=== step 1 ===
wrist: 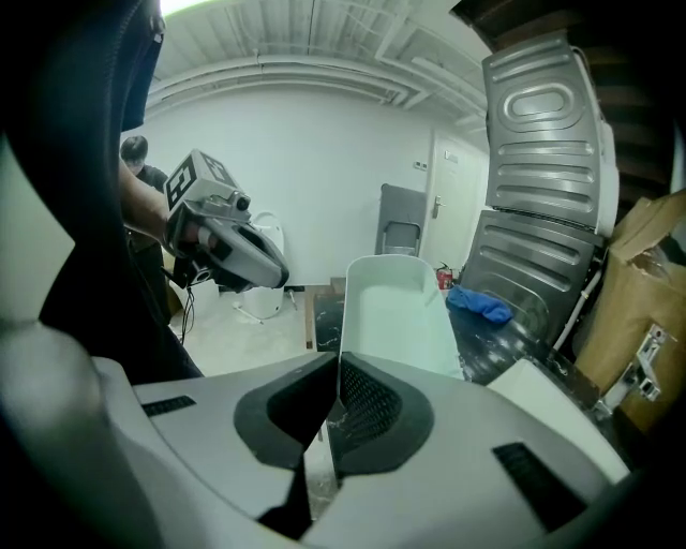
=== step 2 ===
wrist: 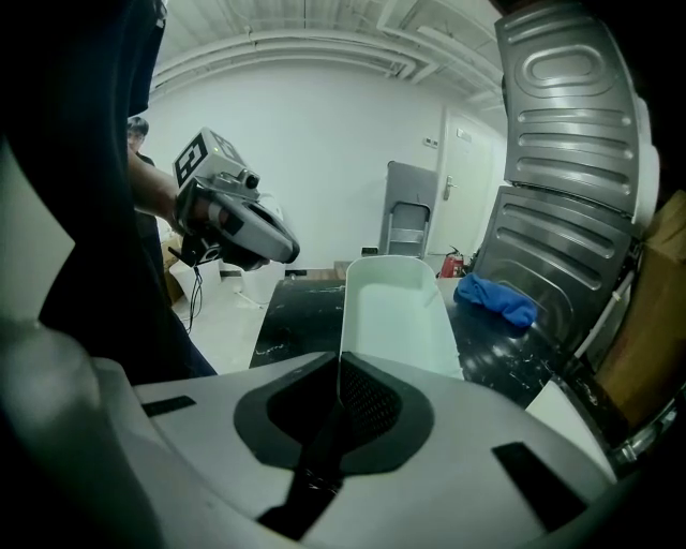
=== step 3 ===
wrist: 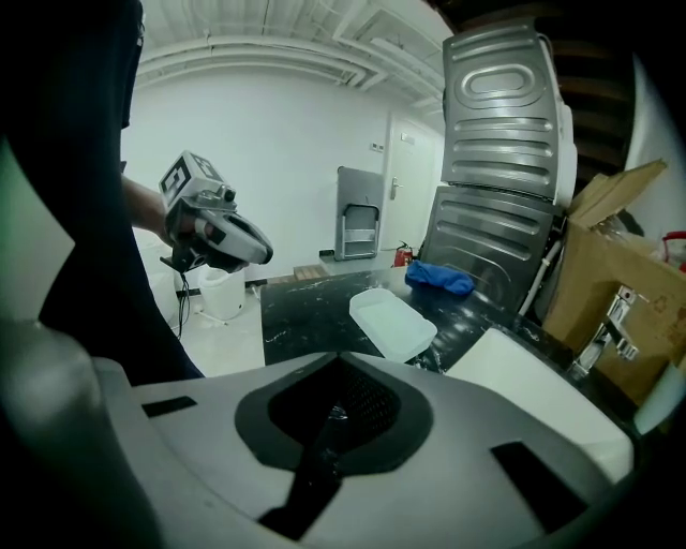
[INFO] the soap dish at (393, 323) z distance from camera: 0.24 m
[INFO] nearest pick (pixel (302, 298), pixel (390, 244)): pixel (302, 298)
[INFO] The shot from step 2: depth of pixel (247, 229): 0.16 m
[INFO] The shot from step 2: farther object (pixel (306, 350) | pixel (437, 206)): pixel (437, 206)
